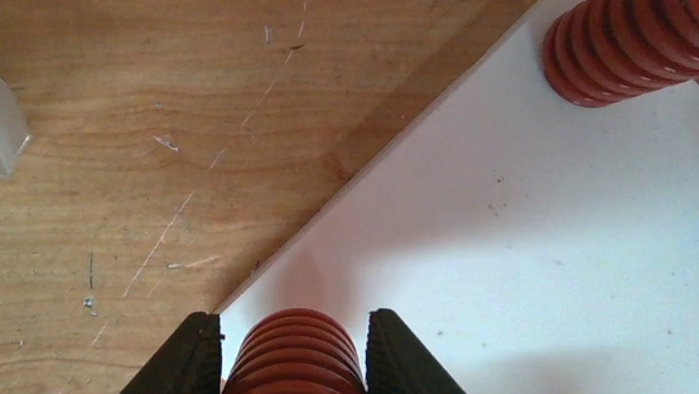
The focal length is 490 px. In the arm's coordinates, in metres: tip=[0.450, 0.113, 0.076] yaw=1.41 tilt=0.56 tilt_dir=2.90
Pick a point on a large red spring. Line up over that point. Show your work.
Large red spring: at (293, 388)
Spot straight below the gripper: (295, 334)
Error right in the image ≈ -0.001 m
Error up in the image ≈ -0.003 m
Image right, in the arm's axes = (cos(yaw), sin(yaw)) = (cos(1.41), sin(1.41)) = (0.160, 0.987)
Image up, in the arm's axes = (-sin(yaw), cos(yaw)) = (-0.987, 0.160)
Move = error right * image right + error up * image up = -0.001 * (0.160, 0.987) + (-0.003) * (-0.987, 0.160) = (0.003, -0.001) m
Target = tip + move = (0.450, 0.113) + (0.003, -0.001) = (0.453, 0.112) m
Length of the move = sqrt(0.003^2 + (-0.001)^2) = 0.003 m
Lined up before the move (within 0.02 m)? 0.003 < 0.02, so yes
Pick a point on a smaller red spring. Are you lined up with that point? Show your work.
Smaller red spring: at (627, 44)
Spot straight below the gripper: (295, 334)
Error right in the image ≈ 0.076 m
Error up in the image ≈ 0.061 m
Image right, in the arm's axes = (cos(yaw), sin(yaw)) = (cos(1.41), sin(1.41)) = (0.160, 0.987)
Image up, in the arm's axes = (-sin(yaw), cos(yaw)) = (-0.987, 0.160)
Move = error right * image right + error up * image up = 0.076 * (0.160, 0.987) + 0.061 * (-0.987, 0.160) = (-0.048, 0.085) m
Target = tip + move = (0.450, 0.113) + (-0.048, 0.085) = (0.402, 0.198) m
Length of the move = sqrt((-0.048)^2 + 0.085^2) = 0.098 m
Lined up (within 0.02 m)? 0.098 >= 0.02, so no
